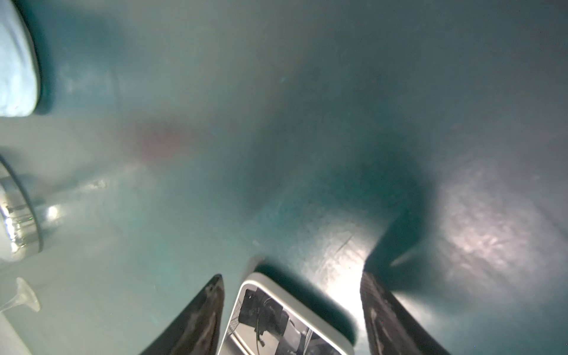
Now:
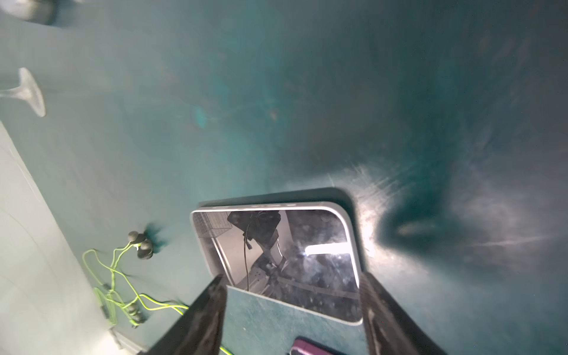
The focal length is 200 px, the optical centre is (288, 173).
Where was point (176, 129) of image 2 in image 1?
[135, 323]
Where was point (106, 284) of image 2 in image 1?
out of view
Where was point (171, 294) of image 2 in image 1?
out of view
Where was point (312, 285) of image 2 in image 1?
out of view
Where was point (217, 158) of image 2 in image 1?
hidden
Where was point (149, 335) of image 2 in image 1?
out of view
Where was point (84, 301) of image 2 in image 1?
out of view
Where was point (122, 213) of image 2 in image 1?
out of view
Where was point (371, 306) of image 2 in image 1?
on the gripper
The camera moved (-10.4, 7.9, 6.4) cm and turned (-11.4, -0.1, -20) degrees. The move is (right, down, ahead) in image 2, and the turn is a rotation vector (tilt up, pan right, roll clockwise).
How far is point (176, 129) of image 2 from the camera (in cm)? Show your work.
Same point in image 1: (135, 323)
Lens distortion: small, but non-square pixels can throw off triangulation
Depth by eye ≈ 17.5 cm
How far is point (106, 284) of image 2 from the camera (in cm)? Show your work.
Same point in image 1: out of view, so can't triangulate
Depth by eye ≈ 45.7 cm
